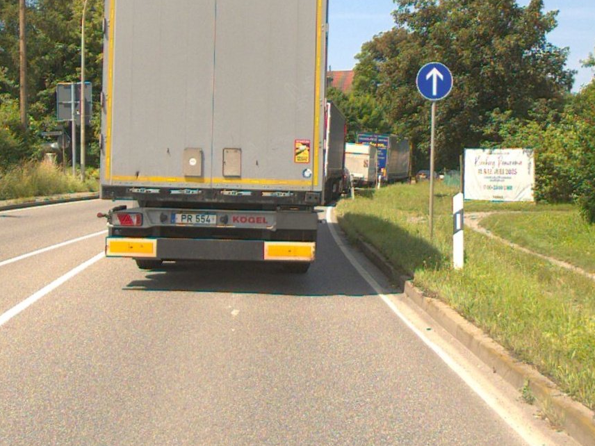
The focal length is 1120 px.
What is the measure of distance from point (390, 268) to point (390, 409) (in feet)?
27.4

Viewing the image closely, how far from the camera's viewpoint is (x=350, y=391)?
7.55 metres

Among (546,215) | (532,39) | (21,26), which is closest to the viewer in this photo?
(546,215)

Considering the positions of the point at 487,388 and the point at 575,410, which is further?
the point at 487,388

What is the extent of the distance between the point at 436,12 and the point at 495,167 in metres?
14.6

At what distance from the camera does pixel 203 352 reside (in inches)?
351

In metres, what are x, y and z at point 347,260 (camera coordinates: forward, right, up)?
(17.53, 0.77, -0.56)

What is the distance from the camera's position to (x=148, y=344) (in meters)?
9.25

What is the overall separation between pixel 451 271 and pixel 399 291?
0.66 metres

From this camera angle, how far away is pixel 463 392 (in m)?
7.70

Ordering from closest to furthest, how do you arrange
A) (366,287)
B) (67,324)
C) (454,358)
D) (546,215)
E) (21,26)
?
(454,358), (67,324), (366,287), (546,215), (21,26)

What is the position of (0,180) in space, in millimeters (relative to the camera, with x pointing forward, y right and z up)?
(33724, -9022, 1233)

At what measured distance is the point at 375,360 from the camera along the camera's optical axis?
8700mm

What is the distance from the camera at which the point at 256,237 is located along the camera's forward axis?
539 inches

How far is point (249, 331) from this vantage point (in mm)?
9995

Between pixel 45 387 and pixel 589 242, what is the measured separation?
60.2 feet

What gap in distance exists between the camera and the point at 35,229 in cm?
2252

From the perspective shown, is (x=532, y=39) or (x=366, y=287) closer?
(x=366, y=287)

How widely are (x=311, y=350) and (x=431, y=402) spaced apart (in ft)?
6.74

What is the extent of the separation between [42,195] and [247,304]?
26459 mm

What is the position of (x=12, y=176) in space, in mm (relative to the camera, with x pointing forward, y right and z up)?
(34558, -8863, 1379)

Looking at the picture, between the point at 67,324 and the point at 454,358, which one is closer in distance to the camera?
the point at 454,358

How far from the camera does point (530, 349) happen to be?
330 inches
